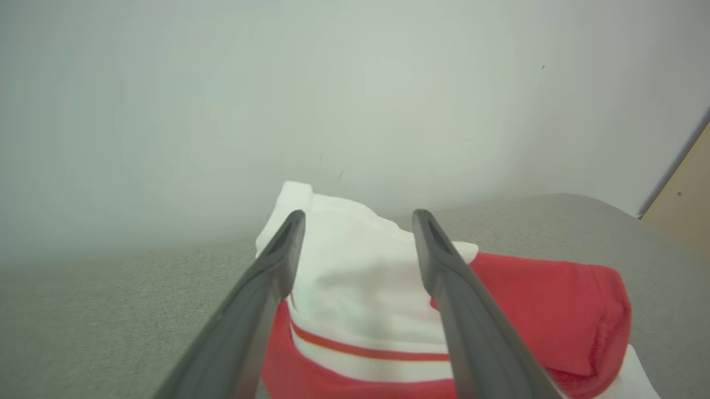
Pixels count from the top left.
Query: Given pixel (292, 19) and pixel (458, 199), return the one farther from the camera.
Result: pixel (458, 199)
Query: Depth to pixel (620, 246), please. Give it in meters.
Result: 0.38
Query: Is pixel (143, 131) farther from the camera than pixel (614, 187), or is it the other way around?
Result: pixel (614, 187)
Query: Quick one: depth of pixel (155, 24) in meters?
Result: 0.28
